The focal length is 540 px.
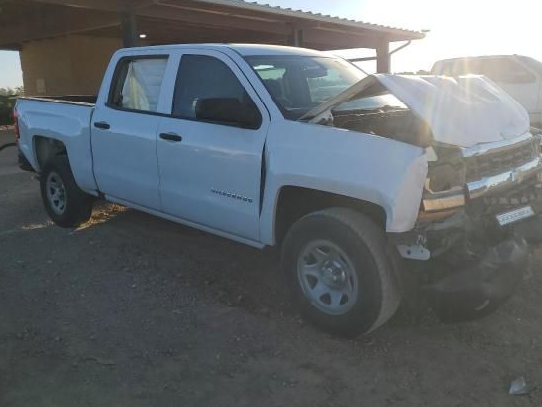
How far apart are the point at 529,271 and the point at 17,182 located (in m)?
8.34

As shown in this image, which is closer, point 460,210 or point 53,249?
point 460,210

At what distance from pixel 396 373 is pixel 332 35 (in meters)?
17.4

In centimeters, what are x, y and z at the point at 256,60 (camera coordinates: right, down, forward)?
(-12, -112, 422)

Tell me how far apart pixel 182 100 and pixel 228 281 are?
1563mm

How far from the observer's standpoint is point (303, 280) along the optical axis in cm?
361

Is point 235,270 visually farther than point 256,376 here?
Yes

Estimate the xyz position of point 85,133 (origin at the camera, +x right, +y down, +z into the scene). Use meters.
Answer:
(-1.88, -0.70, 5.46)

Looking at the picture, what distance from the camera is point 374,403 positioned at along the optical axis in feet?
9.23

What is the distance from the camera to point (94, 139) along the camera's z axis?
533 cm

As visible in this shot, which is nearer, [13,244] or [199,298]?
[199,298]

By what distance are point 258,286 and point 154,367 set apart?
1.35 m

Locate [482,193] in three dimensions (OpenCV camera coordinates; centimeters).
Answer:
(132, -6, 334)

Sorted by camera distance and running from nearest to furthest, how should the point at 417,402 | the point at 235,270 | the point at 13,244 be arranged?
the point at 417,402 < the point at 235,270 < the point at 13,244

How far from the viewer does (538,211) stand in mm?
3919

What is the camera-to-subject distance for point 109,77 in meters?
5.34

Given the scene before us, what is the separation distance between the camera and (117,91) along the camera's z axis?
5.28 metres

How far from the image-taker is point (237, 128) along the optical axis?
12.9 feet

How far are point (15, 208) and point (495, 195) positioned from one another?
20.3ft

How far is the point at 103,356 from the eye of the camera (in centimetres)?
334

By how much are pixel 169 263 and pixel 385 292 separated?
2.39 meters

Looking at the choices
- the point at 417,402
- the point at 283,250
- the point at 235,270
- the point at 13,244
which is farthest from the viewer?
the point at 13,244

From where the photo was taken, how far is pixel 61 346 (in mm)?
3482
